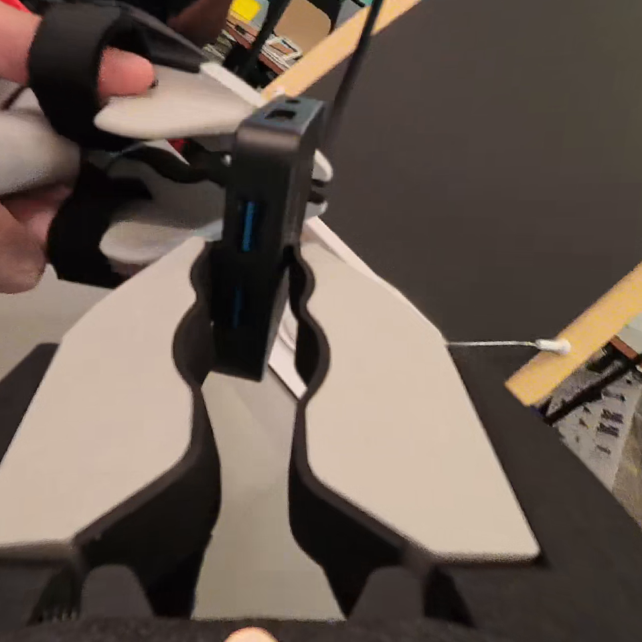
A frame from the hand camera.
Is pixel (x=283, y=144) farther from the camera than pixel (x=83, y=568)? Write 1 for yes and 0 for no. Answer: 1
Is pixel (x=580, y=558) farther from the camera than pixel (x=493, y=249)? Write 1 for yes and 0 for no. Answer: 0
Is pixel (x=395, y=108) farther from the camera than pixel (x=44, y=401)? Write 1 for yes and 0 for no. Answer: 1
